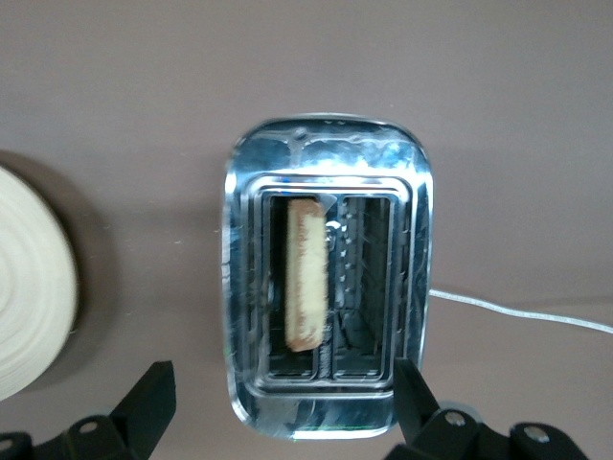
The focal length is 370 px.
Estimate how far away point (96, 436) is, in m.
0.10
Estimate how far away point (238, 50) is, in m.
0.41
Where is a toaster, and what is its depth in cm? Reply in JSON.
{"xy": [326, 413], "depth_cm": 28.7}
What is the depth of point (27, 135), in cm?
41.8
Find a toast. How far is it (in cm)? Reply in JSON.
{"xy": [306, 287], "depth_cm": 23.3}
